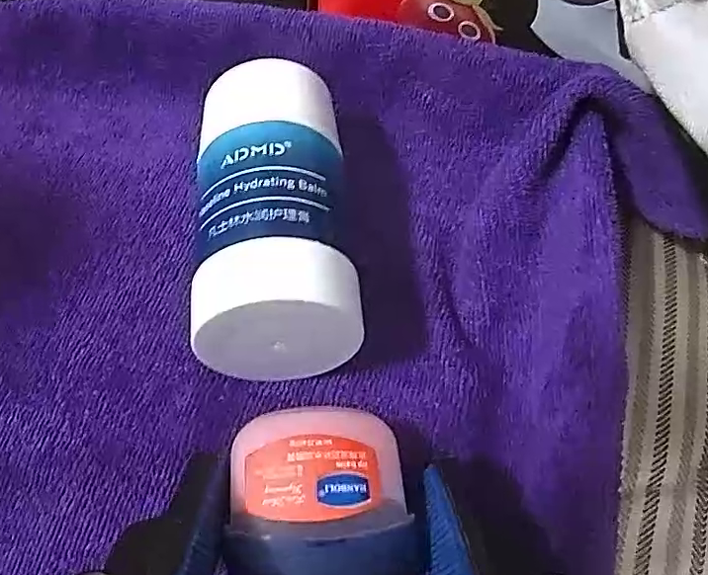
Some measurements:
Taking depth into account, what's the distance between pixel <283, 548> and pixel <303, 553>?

4mm

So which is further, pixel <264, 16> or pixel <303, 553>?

pixel <264, 16>

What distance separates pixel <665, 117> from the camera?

140mm

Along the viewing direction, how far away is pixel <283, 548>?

99mm

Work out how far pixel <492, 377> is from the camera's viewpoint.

137mm

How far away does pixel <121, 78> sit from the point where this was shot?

179mm

